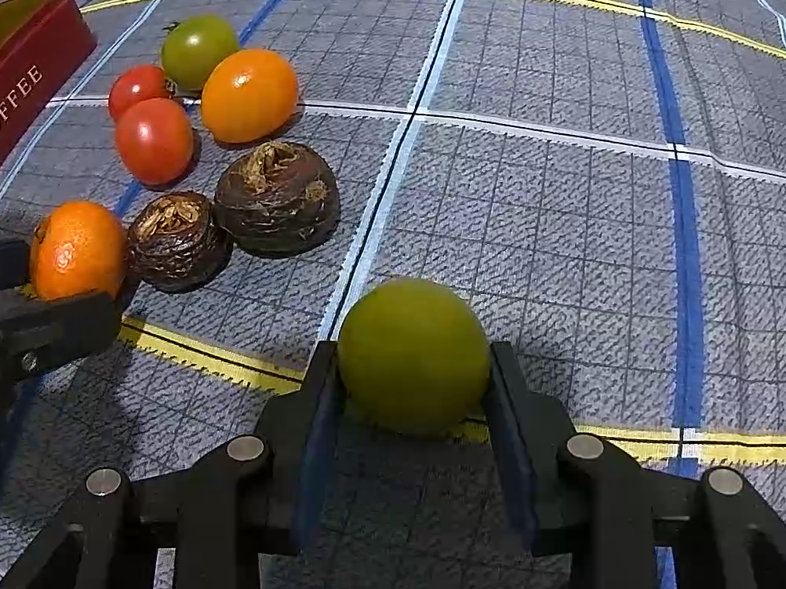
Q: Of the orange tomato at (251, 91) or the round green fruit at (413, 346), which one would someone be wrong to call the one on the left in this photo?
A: the round green fruit
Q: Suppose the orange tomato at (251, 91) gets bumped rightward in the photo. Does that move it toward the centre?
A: yes
